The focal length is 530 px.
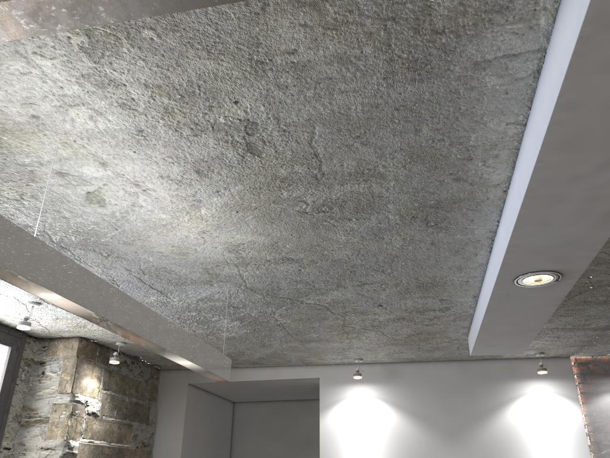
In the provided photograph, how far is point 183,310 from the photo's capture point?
3.38 metres

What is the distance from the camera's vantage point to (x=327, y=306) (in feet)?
10.8

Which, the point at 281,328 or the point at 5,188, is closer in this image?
the point at 5,188

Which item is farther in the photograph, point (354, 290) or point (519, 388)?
point (519, 388)

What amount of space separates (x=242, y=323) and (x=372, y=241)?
1586mm

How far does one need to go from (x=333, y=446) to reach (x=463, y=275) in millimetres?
2531

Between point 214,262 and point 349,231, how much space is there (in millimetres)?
746

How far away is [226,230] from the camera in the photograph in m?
2.29

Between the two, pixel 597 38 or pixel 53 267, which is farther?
pixel 53 267

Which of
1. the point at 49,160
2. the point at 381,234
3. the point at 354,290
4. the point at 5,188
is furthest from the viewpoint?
the point at 354,290

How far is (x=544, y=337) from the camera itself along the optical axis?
3899 mm

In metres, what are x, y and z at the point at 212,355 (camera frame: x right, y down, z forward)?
(-0.43, 0.60, 2.49)

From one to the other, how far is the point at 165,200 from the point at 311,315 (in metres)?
1.67

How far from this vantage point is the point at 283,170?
6.03 ft

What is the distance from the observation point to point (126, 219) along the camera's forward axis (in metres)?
2.20

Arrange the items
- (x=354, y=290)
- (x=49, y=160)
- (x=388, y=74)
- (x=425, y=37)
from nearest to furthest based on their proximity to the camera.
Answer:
(x=425, y=37)
(x=388, y=74)
(x=49, y=160)
(x=354, y=290)

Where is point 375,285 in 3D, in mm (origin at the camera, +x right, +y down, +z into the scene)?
(388, 310, 2907)

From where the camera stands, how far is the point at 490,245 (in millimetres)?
2413

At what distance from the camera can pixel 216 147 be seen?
1.72 metres

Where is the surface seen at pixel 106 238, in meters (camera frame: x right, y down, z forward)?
(-0.89, 0.04, 2.38)

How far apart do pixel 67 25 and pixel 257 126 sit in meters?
0.61

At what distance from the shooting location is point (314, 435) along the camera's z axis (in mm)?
5968

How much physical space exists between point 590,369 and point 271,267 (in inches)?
111
